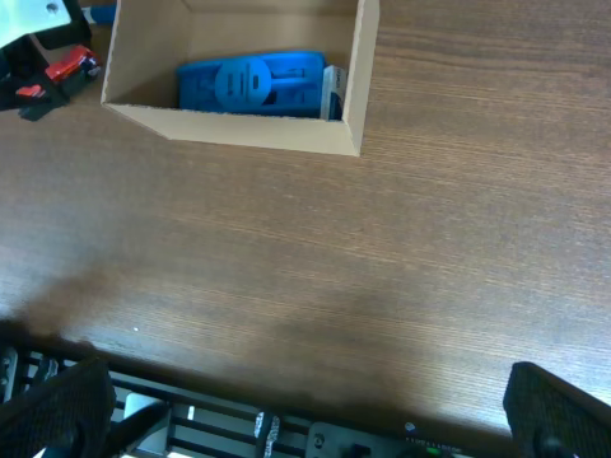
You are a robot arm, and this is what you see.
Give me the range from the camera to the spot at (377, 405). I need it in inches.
It's about 14.2 inches away.
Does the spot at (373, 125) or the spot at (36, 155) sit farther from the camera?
That's the spot at (36, 155).
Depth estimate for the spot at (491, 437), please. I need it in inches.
I'd estimate 13.3 inches.
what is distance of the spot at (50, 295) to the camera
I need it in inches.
Roughly 17.2 inches.
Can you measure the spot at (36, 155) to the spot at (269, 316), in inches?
Close to 12.3 inches.
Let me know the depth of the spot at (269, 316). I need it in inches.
Around 15.1 inches.
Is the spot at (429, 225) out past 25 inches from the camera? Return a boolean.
false
